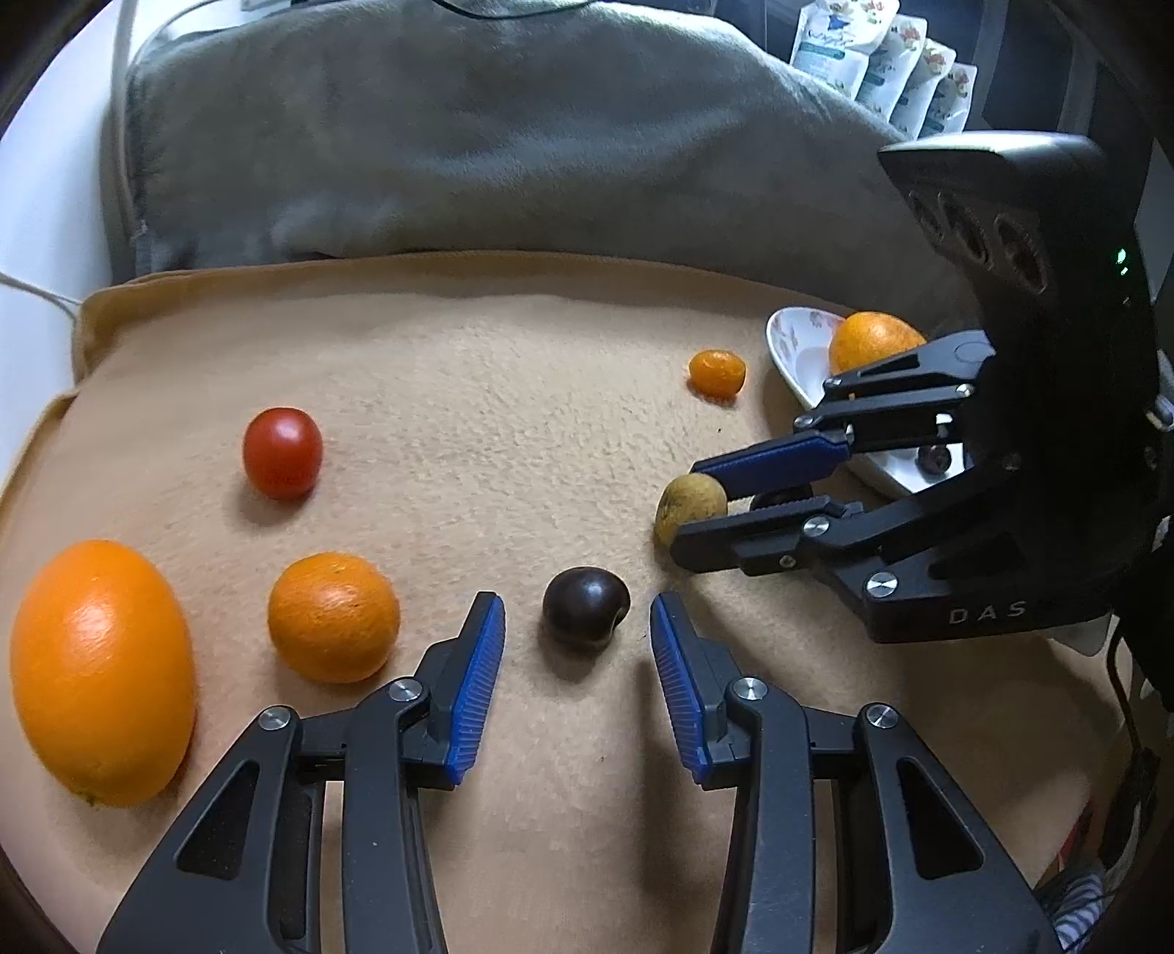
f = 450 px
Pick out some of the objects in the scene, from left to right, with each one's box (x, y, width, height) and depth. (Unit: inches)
- red cherry tomato: [243, 407, 80, 93], 4.9 in
- large orange: [268, 552, 132, 131], 3.6 in
- dark cherry: [542, 567, 89, 84], 4.6 in

